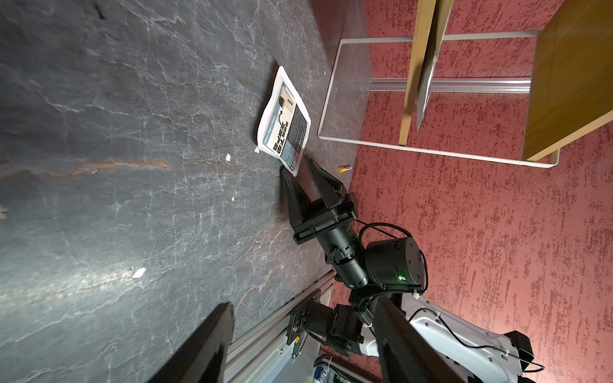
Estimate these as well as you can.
1. So how far away from us is the surface at 354,261 in this picture (m)?
0.314m.
2. Work out how far the surface at 322,150 is from the camera's viewpoint. Give it in m.
0.473m.
3. Given 1.1m, is the surface at 523,235 nearer the camera than that? (yes/no)
Yes.
4. I want to know how far the surface at 155,332 is from the camera. Give it in m.
0.178m.
5. Of the surface at 85,63 and the surface at 360,331, which one is farther from the camera?
The surface at 360,331.
